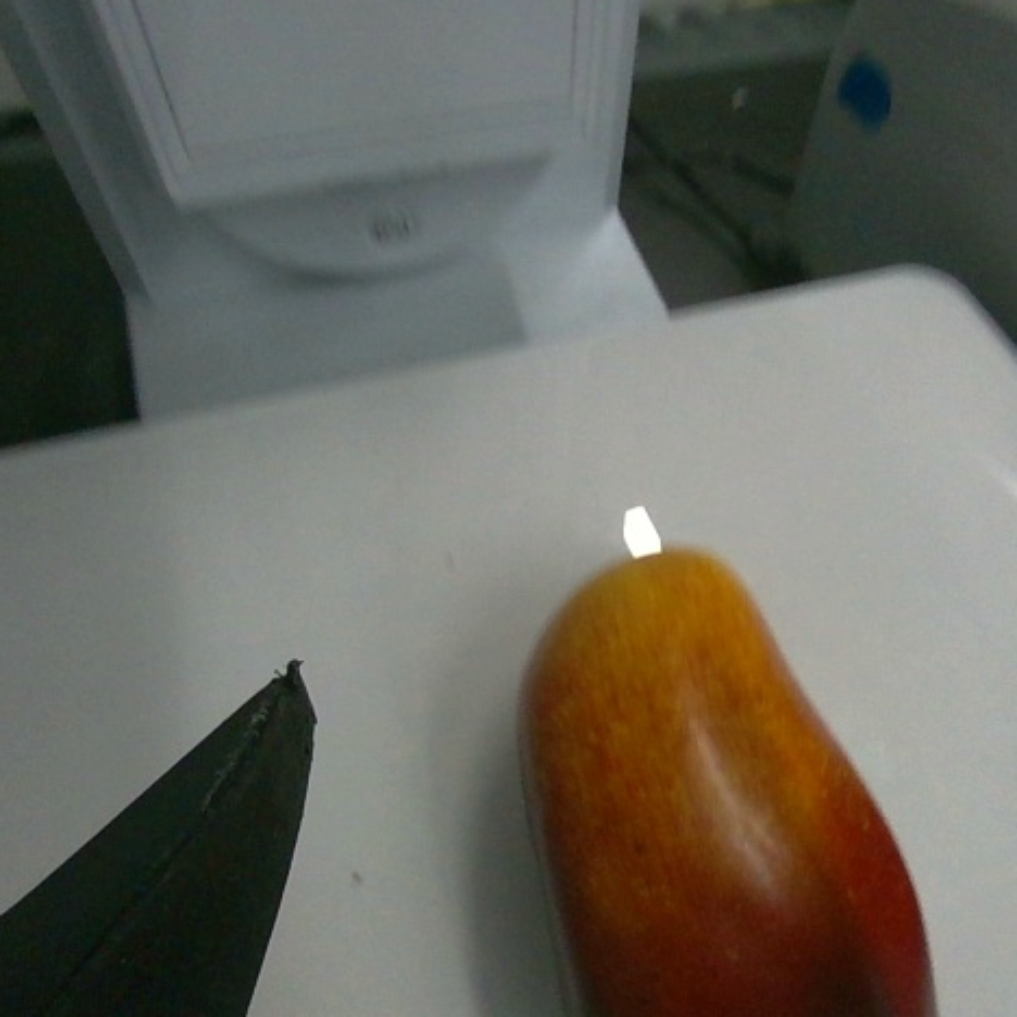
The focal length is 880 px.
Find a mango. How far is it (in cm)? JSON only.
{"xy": [722, 824], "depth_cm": 13.5}
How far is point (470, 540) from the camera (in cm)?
22.7
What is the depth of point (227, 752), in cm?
8.4
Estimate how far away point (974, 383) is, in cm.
26.3
